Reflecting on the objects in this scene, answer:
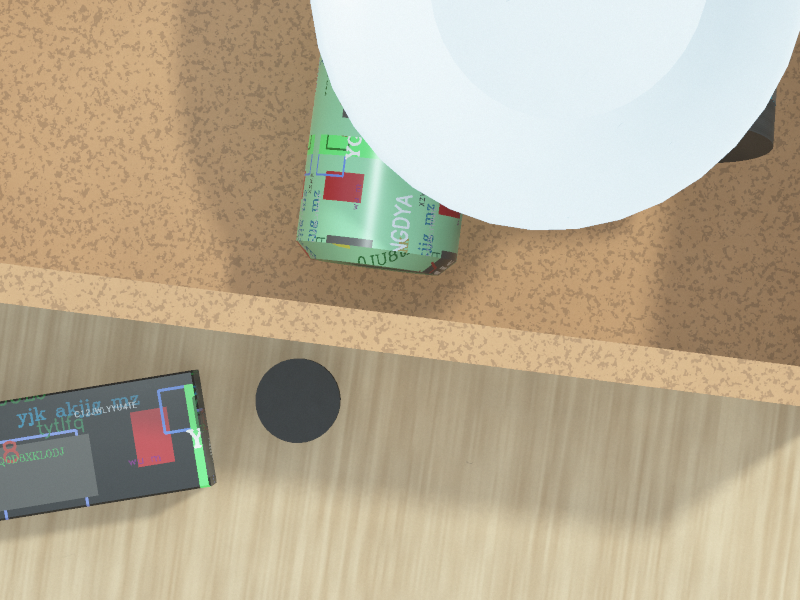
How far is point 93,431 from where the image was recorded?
1.104 m

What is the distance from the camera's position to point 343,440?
1.140m

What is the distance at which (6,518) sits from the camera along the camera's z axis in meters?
1.104

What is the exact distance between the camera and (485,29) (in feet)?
3.459

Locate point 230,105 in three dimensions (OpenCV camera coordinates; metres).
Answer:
(-0.066, -0.076, 1.139)

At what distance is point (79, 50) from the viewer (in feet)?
3.738

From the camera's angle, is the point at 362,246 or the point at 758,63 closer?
the point at 758,63

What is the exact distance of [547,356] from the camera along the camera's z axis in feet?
3.348

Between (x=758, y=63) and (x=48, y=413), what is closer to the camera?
(x=758, y=63)

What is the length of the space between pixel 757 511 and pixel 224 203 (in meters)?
0.240

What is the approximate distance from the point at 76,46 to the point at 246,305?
0.564 ft

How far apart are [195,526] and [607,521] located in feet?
0.528

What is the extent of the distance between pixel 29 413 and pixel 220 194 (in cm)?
11.5

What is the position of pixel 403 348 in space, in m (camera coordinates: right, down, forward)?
(0.001, 0.017, 1.020)

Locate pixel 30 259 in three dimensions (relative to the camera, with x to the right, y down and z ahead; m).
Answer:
(-0.144, -0.016, 1.138)

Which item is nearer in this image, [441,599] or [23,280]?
[23,280]

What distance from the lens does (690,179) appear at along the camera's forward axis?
1007 millimetres

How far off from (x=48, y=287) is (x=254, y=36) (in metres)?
0.168

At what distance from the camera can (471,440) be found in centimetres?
114.0

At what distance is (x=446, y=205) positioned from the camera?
1.041 metres

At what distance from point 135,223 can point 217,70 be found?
0.068 metres
